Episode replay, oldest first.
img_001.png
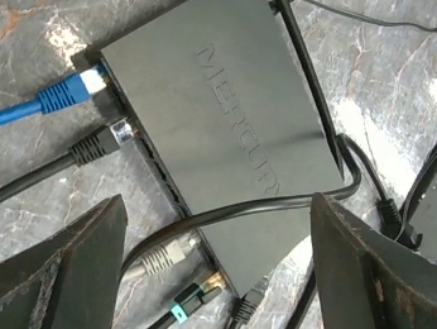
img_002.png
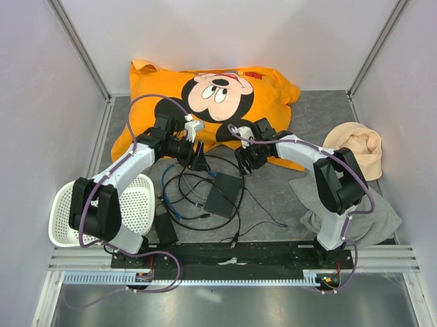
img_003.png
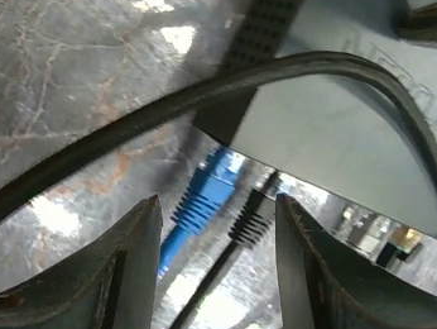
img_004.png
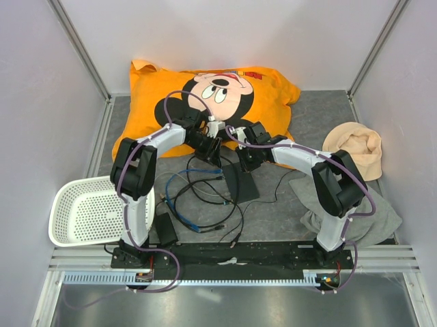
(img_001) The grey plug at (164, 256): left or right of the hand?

Relative to the gripper, the grey plug at (164, 256) is on the left.

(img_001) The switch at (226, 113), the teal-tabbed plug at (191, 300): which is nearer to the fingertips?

Of the switch at (226, 113) and the teal-tabbed plug at (191, 300), the one the claw is nearest to is the switch.

